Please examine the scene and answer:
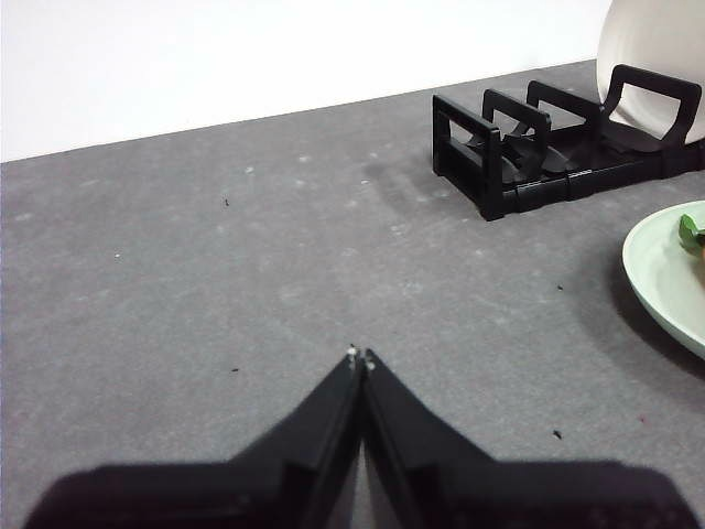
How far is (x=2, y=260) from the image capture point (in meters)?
0.453

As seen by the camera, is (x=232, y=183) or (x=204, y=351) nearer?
(x=204, y=351)

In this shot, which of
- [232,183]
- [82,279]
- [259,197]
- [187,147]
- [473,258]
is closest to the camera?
[473,258]

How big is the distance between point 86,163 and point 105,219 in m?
0.191

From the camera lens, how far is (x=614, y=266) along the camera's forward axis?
35.9 centimetres

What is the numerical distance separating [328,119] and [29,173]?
0.392 meters

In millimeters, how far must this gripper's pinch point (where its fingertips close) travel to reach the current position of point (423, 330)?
194

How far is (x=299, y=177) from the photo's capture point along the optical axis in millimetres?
546

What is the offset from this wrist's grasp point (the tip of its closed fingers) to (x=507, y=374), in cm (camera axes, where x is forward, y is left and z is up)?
(15.2, -8.3, -3.5)

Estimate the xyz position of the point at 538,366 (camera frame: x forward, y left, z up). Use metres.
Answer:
(0.287, -0.101, -0.058)

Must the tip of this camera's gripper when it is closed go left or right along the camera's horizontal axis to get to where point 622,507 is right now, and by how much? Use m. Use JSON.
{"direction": "right", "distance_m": 0.027}

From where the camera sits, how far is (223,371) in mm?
308

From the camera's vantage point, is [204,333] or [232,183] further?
[232,183]

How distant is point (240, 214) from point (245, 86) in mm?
318

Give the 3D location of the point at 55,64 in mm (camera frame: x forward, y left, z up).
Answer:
(640, 390, 257)

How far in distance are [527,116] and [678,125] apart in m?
0.146

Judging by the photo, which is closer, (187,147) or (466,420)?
(466,420)

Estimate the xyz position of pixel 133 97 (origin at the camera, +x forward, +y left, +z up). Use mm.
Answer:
(685, 309, 229)

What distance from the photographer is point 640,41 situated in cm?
52.1

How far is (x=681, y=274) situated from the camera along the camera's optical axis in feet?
1.115

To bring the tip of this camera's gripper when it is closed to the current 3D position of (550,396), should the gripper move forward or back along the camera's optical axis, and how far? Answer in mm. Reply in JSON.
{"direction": "forward", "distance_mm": 136}

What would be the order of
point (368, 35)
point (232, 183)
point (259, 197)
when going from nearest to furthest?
point (259, 197)
point (232, 183)
point (368, 35)

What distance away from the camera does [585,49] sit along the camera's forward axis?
854mm

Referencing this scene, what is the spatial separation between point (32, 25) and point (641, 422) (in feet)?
2.467

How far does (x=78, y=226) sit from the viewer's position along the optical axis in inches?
19.54

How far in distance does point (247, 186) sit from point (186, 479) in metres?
0.506

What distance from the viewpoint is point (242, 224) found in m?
0.468
